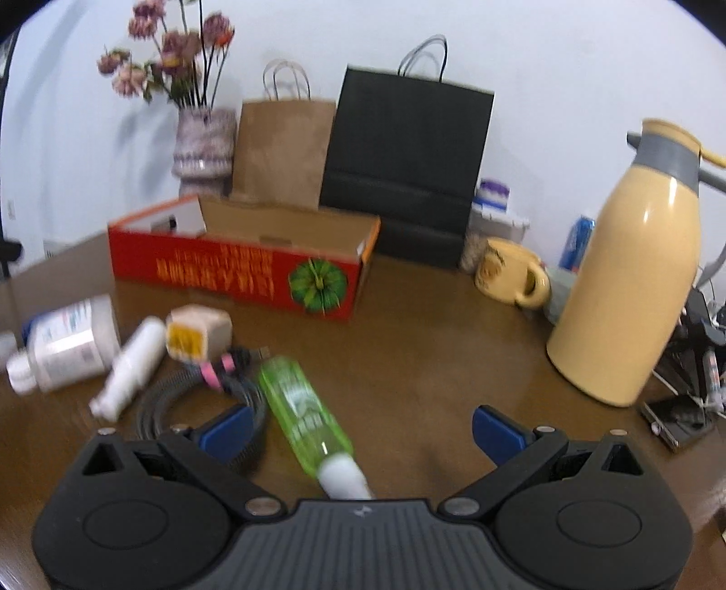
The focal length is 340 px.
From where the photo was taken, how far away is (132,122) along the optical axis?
0.615m

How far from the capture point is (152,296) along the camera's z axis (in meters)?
0.329

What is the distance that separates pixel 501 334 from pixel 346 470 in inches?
11.58

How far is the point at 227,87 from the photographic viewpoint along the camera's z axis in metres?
0.562

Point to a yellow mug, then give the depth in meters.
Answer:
(511, 272), 0.470 meters

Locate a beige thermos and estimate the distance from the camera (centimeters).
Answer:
[631, 291], 24.9 centimeters

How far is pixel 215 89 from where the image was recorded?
0.561 meters

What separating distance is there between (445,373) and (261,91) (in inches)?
26.36

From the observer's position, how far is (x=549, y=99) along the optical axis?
480mm

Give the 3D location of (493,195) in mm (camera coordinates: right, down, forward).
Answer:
(218, -223, 509)

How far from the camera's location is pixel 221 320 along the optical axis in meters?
0.249

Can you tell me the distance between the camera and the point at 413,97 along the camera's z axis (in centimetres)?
45.1

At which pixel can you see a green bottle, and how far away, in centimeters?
(302, 409), 19.1 centimeters

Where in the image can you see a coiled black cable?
(200, 400)

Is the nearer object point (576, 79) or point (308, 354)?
point (308, 354)

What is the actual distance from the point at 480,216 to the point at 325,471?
494 millimetres

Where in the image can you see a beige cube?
[200, 334]

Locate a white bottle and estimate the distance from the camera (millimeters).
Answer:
(132, 363), 199 millimeters

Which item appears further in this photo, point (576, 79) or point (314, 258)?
point (576, 79)

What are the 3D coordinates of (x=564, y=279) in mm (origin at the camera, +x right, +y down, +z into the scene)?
(327, -78, 480)

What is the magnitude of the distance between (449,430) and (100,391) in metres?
0.270

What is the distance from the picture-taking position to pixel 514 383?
12.00 inches

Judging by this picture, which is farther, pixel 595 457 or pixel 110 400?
pixel 110 400
